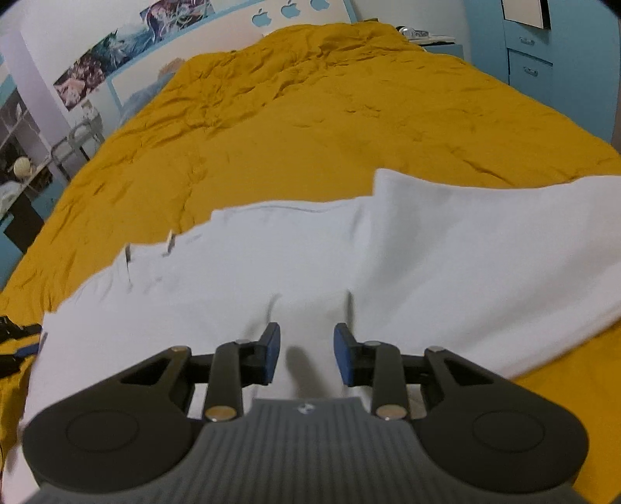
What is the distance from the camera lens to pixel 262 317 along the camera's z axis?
0.223 meters

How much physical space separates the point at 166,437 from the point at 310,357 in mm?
124

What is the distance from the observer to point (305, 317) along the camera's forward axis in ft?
0.633

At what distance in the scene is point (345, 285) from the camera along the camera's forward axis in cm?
21.3

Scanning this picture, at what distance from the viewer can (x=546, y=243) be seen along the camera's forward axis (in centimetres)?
16.1

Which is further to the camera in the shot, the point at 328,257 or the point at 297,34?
the point at 297,34

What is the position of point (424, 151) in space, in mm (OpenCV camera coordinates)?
(134, -125, 294)

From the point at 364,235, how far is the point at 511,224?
0.126 meters

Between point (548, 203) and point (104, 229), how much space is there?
2.309 ft

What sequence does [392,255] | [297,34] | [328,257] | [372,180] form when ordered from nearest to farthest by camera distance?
[392,255]
[328,257]
[372,180]
[297,34]

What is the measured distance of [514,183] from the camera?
22.3 centimetres

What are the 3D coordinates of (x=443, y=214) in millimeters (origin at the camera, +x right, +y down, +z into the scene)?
(109, -37, 211)

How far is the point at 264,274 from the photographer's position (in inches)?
10.10

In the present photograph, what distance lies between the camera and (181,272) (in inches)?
11.85

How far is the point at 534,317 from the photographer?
134mm

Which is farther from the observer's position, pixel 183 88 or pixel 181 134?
pixel 183 88

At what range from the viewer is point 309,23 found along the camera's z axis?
1.209m

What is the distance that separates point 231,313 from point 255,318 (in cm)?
2.6

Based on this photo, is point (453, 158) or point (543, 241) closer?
point (543, 241)

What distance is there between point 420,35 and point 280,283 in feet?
5.154

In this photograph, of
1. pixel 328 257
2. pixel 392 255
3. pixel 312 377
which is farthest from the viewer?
pixel 328 257

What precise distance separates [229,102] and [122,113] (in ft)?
2.355

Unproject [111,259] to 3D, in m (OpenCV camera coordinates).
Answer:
(-0.315, -0.003, 0.391)
